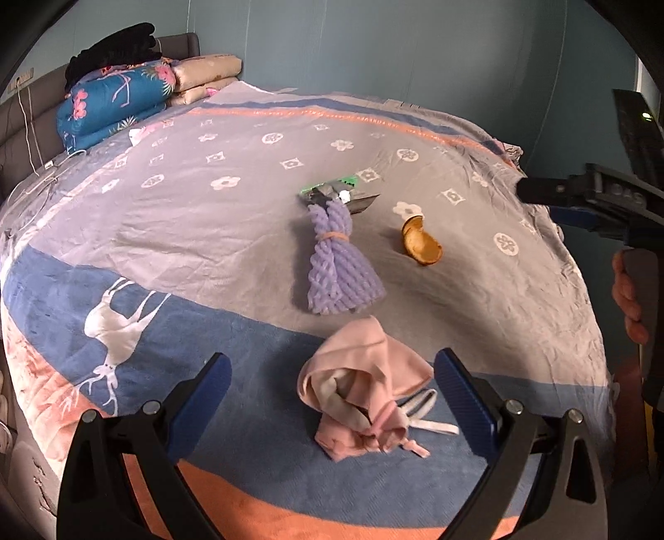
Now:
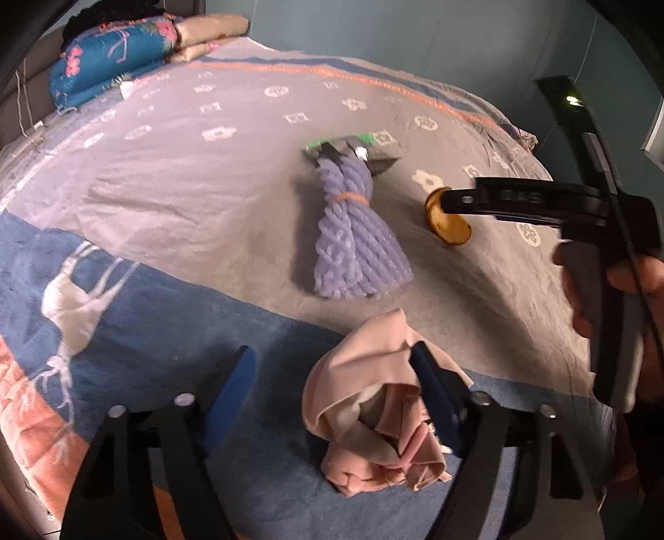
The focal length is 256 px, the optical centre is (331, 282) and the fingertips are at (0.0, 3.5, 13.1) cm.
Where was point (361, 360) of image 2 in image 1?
[333, 353]
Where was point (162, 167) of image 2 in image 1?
[180, 214]
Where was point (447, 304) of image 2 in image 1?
[419, 313]
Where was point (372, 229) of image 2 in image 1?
[349, 259]
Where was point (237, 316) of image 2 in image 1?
[251, 330]
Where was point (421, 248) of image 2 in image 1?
[397, 270]
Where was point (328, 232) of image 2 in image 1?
[316, 264]
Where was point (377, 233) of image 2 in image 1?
[354, 262]
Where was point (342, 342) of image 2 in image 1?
[323, 343]
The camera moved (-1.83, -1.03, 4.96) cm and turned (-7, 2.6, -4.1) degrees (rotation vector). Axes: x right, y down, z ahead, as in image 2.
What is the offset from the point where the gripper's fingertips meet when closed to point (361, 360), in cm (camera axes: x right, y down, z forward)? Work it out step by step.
Match in image 1: (333, 353)
Lens distortion: small
Without the rotation = (333, 353) rotated by (7, -2.6, 4.1) degrees = (318, 320)
Parallax in x = 318 − 361 = -43 px
Pixels from centre = 318 − 331 = -13 px
Depth = (focal length × move right − pixels from centre × move ahead) / parallax = (256 × (-1.83) − (-13) × 4.96) / (-43) = (-468.48 − (-64.48)) / (-43) = -404 / (-43) = 9.4 cm
Right of the camera = (x − centre x) × depth / focal length = (361 − 331) × 9.4 / 256 = 1.1 cm
Down from the camera = (y − centre y) × depth / focal length = (360 − 282) × 9.4 / 256 = 2.9 cm
From the fingertips = (right, down, depth) − fingertips = (1.1, 2.9, 9.4) − (0.0, 3.5, 13.1) = (1.1, -0.6, -3.7) cm
Would closing now pinch that exact spot? maybe
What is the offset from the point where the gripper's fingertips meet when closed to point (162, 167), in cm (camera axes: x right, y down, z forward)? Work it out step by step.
Match in image 1: (180, 214)
Lens distortion: too large to triangulate
Estimated depth ≈ 21.9 cm
Right of the camera ≈ -19.1 cm
Down from the camera ≈ -13.0 cm
From the fingertips = (right, down, depth) − fingertips = (-19.1, -13.0, 21.9) − (0.0, 3.5, 13.1) = (-19.1, -16.5, 8.8) cm
Would closing now pinch that exact spot? no
